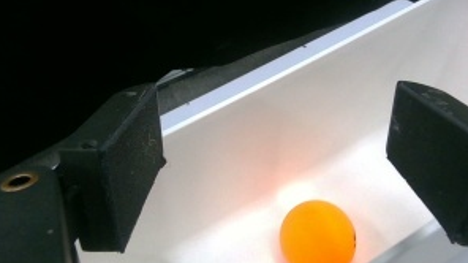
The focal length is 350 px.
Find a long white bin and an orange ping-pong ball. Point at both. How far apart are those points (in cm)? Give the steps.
Long white bin: at (275, 141), depth ≈ 19.7 cm
Orange ping-pong ball: at (317, 235), depth ≈ 17.8 cm
Difference across the image ≈ 5.1 cm
Depth difference = 19.7 − 17.8 = 1.9 cm
Total distance = √(difference across the image² + depth difference²) = √(5.1² + 1.9²) = 5.4 cm
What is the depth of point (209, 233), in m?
0.22
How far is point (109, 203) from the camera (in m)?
0.07
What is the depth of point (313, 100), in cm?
19.2
